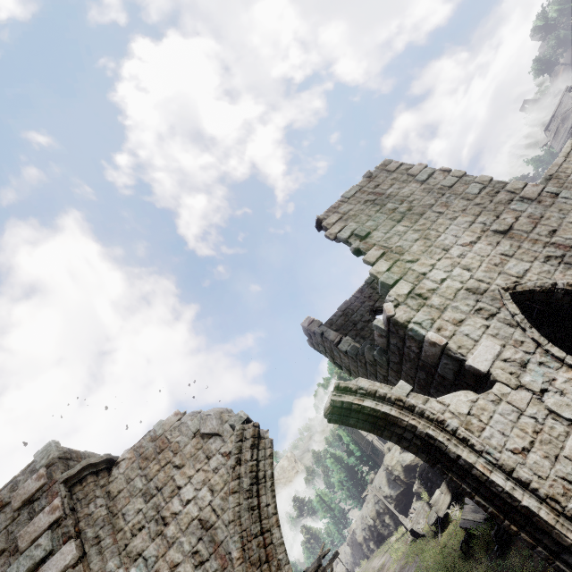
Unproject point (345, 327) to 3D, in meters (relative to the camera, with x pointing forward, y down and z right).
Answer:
(13.08, 1.90, 2.72)

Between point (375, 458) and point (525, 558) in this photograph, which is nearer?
point (525, 558)

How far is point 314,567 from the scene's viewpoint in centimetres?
1686

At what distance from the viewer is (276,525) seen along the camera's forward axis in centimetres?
489

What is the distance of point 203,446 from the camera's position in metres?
5.81

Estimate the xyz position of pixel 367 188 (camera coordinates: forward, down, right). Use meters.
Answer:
(10.05, -3.44, 2.88)

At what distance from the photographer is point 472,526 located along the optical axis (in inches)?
558

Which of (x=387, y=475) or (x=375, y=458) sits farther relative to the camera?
(x=375, y=458)

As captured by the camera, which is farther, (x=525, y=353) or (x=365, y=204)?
(x=365, y=204)

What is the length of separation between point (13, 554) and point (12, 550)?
3.5 inches

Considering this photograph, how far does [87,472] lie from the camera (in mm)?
5840

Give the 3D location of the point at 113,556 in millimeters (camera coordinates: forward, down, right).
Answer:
(4855, 4590, -2921)

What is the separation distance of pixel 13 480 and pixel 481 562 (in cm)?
1776

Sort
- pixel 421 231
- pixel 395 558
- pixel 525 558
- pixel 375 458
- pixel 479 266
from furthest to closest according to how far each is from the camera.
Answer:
pixel 375 458
pixel 395 558
pixel 525 558
pixel 421 231
pixel 479 266

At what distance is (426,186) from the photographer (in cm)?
930

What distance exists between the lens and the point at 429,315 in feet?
20.9

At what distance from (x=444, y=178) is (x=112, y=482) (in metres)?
12.0

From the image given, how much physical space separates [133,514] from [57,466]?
2.03 m

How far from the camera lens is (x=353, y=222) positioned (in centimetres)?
895

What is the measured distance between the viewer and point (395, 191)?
9.53 meters

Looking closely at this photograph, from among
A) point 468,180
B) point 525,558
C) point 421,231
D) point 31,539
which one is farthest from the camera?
point 525,558

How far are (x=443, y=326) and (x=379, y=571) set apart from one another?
32547 millimetres

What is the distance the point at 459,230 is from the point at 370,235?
2323mm
